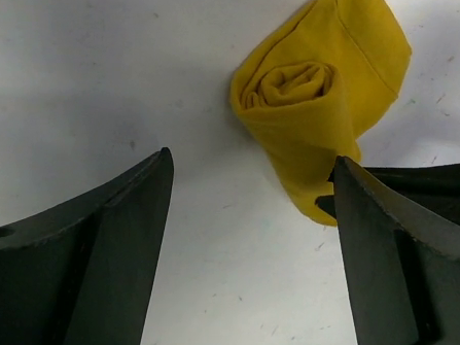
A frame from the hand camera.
**Question:** Determine if the mustard yellow sock at (319, 81) is positioned left of the end effector. (Y/N)
**Answer:** N

**Question:** What distance along the pointing axis separates the jaws from the mustard yellow sock at (319, 81) (metres)? A rough figure will do. Answer in a sentence.
**Answer:** Moving straight along its axis, the tool tip reaches the level of the mustard yellow sock at (319, 81) after 0.03 meters.

